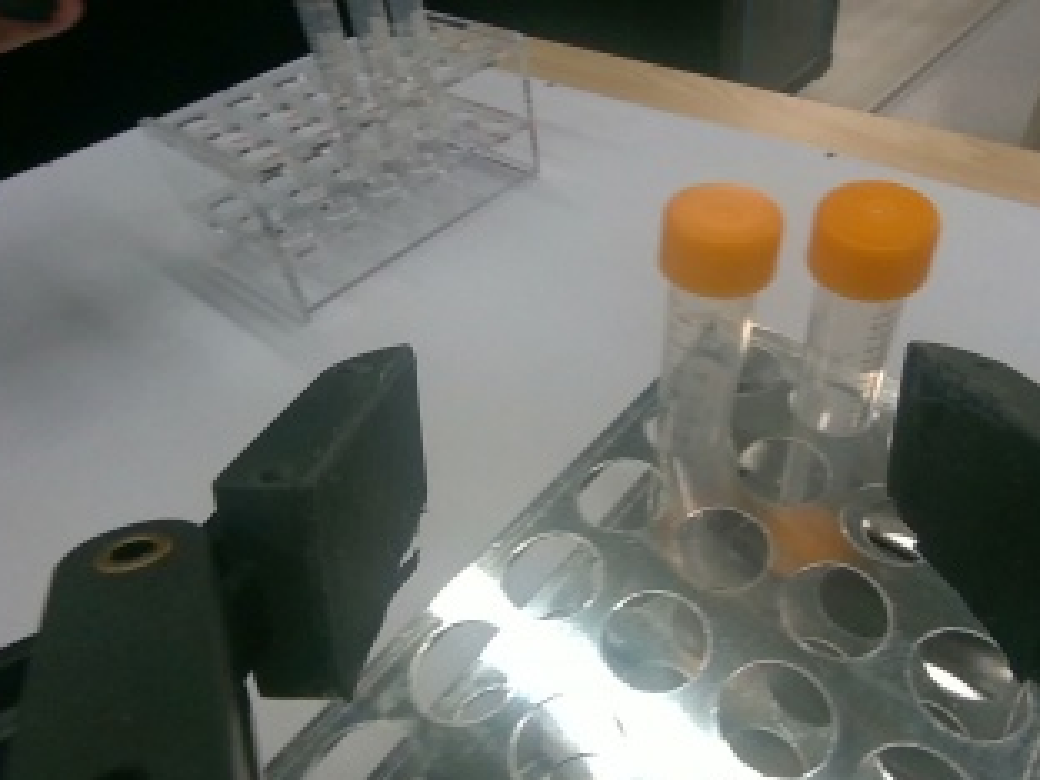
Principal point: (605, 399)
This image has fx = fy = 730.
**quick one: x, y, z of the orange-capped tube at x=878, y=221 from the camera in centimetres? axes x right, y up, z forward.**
(4.6, 3.0, 12.1)

